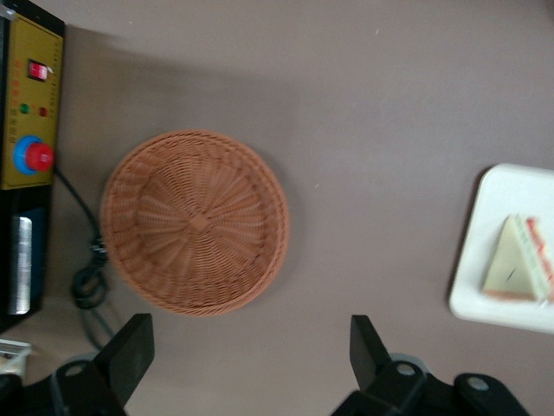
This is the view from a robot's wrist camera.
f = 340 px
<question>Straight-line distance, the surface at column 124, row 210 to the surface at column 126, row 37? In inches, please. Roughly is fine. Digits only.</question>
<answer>11</answer>
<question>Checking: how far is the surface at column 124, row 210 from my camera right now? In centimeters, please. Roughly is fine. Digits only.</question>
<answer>54</answer>
